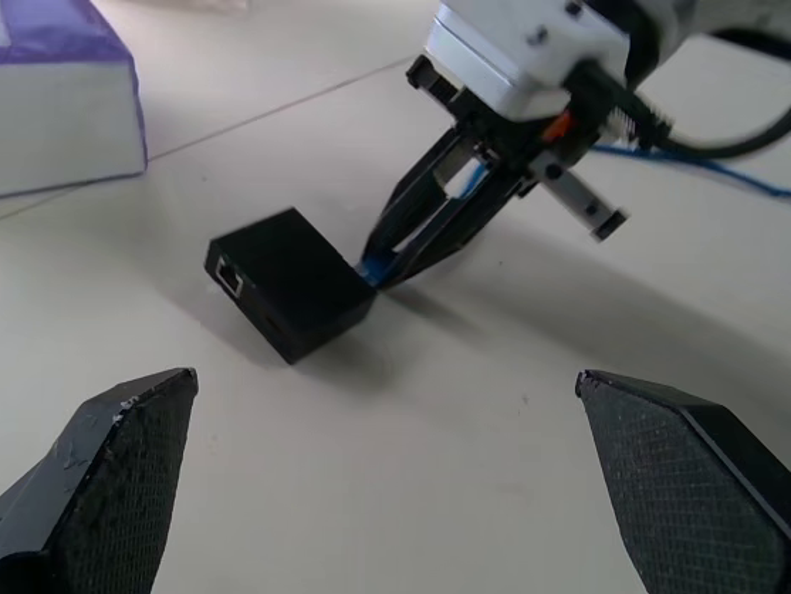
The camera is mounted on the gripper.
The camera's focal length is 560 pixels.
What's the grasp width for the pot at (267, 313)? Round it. pot not visible
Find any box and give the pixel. (294, 283)
